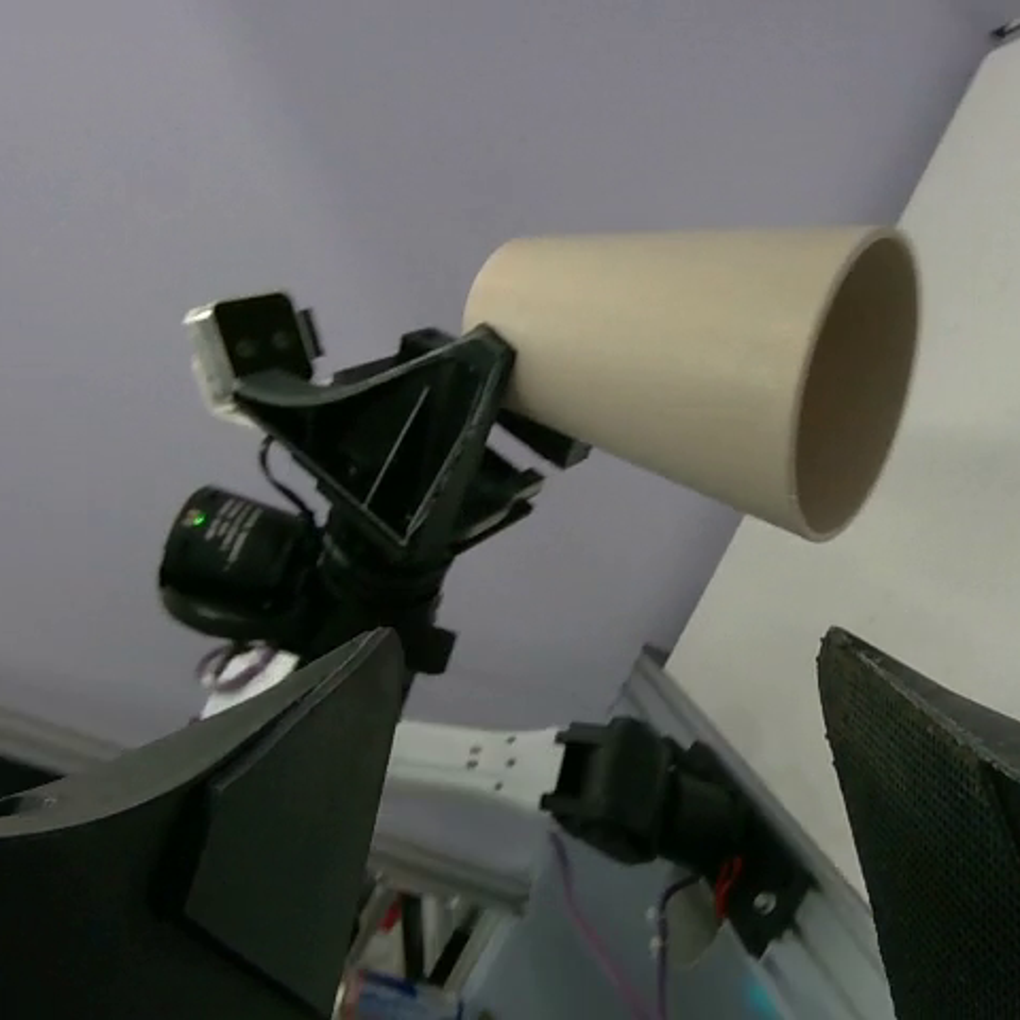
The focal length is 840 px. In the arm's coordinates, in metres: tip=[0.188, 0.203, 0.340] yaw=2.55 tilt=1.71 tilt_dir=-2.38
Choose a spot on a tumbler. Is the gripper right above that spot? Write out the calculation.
Tumbler: pixel (704, 372)
Going straight down, the gripper lands: right of the image
Offset right in the image ≈ 0.022 m (measured in the arm's xy plane; from this camera angle, the point appears left of the landing spot)
Offset up in the image ≈ 0.079 m
Image right, in the arm's axes = (cos(yaw), sin(yaw)) = (cos(2.55), sin(2.55)) = (-0.830, 0.558)
Image up, in the arm's axes = (-sin(yaw), cos(yaw)) = (-0.558, -0.830)
Move = offset right × image right + offset up × image up = 0.022 × (-0.830, 0.558) + 0.079 × (-0.558, -0.830) = (-0.062, -0.053) m
New position = tip + move = (0.188, 0.203) + (-0.062, -0.053) = (0.126, 0.150) m
Length of the move = √((-0.062)² + (-0.053)²) = 0.082 m
Lined up (within 0.02 m)? 0.082 ≥ 0.02, so no
